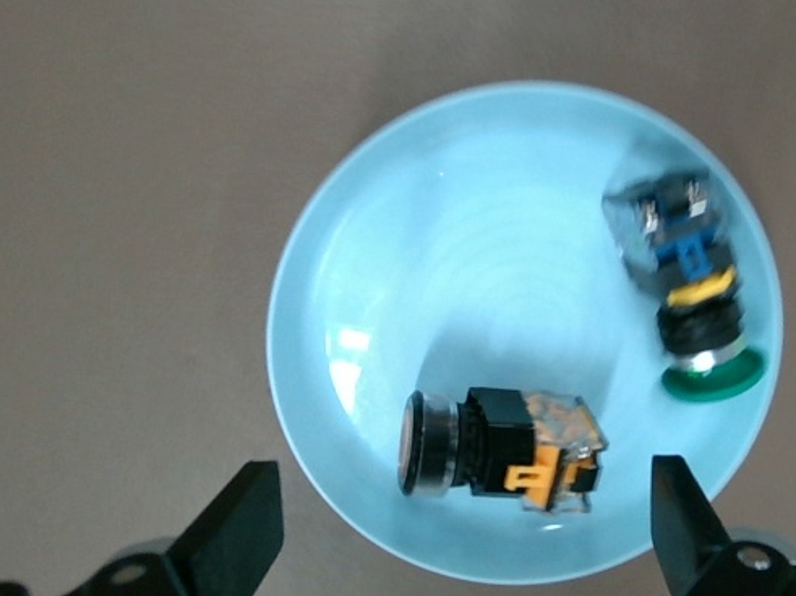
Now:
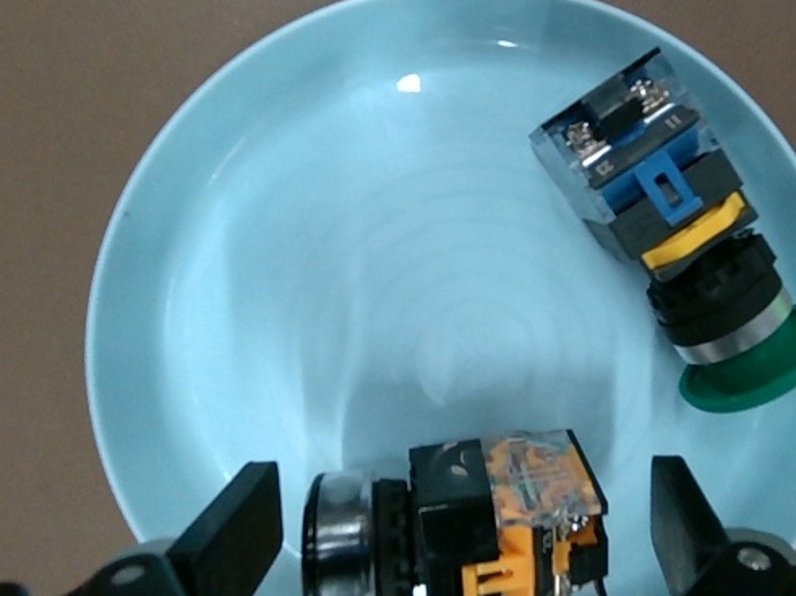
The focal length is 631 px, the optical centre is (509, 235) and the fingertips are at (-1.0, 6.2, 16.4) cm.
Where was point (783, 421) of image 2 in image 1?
[717, 418]
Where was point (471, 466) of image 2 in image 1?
[519, 405]
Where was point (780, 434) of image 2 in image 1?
[714, 426]
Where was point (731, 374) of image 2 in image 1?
[694, 380]
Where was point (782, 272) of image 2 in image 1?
[742, 325]
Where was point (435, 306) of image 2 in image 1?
[508, 294]
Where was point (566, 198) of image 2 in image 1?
[616, 243]
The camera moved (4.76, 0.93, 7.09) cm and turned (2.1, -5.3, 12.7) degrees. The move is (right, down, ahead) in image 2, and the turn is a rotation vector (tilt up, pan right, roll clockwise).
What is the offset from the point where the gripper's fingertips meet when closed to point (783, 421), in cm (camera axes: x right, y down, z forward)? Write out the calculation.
Match in image 1: (717, 418)
Lens distortion: small
With the camera's turn undone = (717, 418) rotated by (-2.1, 5.3, -12.7) degrees = (826, 391)
Parallax in x = 826 - 783 = 43 px
Pixels from centre = 826 - 509 = 317 px
Depth = (focal length * move right - pixels from centre * move ahead) / parallax = (631 * 4.76 - 317 * 7.09) / 43 = (3003.56 - 2247.53) / 43 = 756.03 / 43 = 17.6 cm
Right of the camera = (x - centre x) * depth / focal length = (783 - 509) * 17.6 / 631 = 7.6 cm
Down from the camera = (y - centre y) * depth / focal length = (421 - 235) * 17.6 / 631 = 5.2 cm
Offset = (right, down, depth) - fingertips = (7.6, 5.2, 17.6) - (-1.0, 6.2, 16.4) = (8.6, -1.0, 1.2) cm
Between the fingers? no
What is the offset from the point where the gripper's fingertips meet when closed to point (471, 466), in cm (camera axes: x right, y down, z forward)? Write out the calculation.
Match in image 1: (519, 405)
Lens distortion: small
With the camera's turn undone = (519, 405) rotated by (-2.1, 5.3, -12.7) degrees = (618, 418)
Parallax in x = 618 - 471 = 147 px
Pixels from centre = 618 - 509 = 109 px
Depth = (focal length * move right - pixels from centre * move ahead) / parallax = (631 * 4.76 - 109 * 7.09) / 147 = (3003.56 - 772.81) / 147 = 2230.75 / 147 = 15.2 cm
Right of the camera = (x - centre x) * depth / focal length = (471 - 509) * 15.2 / 631 = -0.9 cm
Down from the camera = (y - centre y) * depth / focal length = (466 - 235) * 15.2 / 631 = 5.6 cm
Offset = (right, down, depth) - fingertips = (-0.9, 5.6, 15.2) - (-1.0, 6.2, 16.4) = (0.1, -0.6, -1.2) cm
Between the fingers? yes
